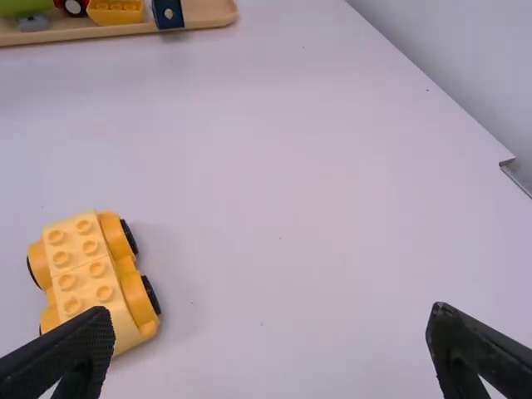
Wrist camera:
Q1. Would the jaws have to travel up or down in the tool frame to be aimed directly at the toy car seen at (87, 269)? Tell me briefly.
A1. Go down.

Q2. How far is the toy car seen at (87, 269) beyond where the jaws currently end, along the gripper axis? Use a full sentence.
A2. The toy car seen at (87, 269) lies ahead of the gripper tips, along the gripper axis, by 75 mm.

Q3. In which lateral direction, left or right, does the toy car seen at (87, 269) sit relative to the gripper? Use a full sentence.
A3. Aligning the TCP with the toy car seen at (87, 269) requires a shift to the left.

